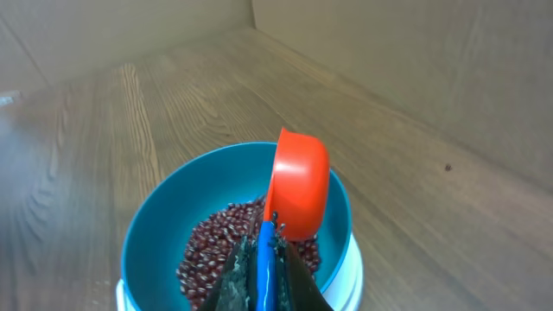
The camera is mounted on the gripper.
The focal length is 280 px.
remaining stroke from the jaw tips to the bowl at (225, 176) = 6.9 in
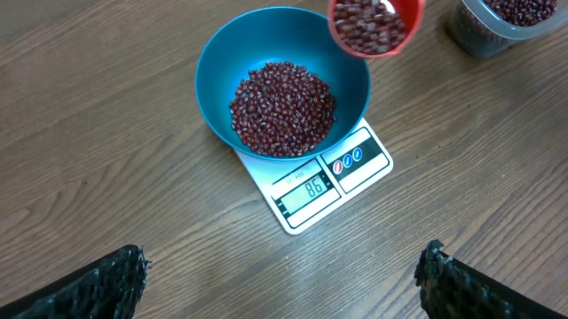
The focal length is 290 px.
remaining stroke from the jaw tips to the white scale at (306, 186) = 8.4 in
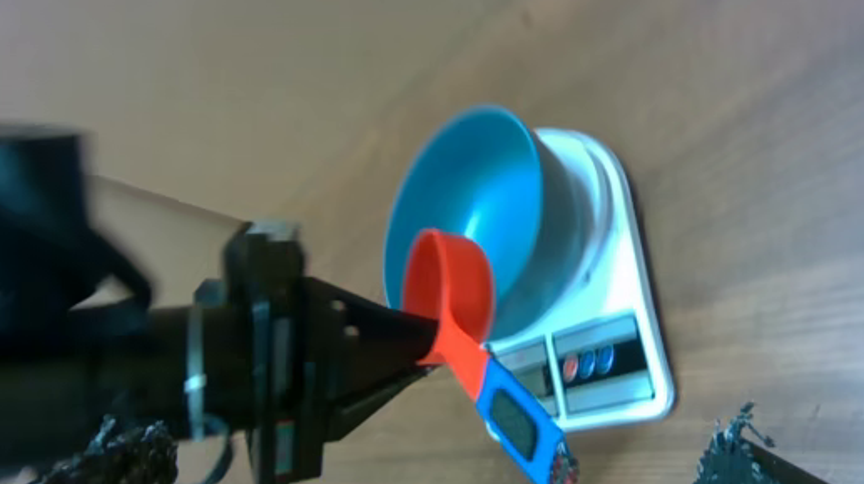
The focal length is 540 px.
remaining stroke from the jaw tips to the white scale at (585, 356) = 8.9 in
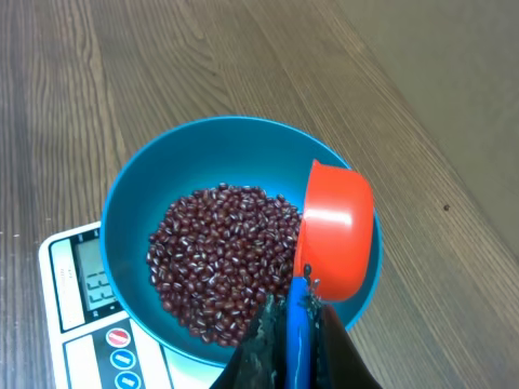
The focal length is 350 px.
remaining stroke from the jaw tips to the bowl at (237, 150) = 7.5 in
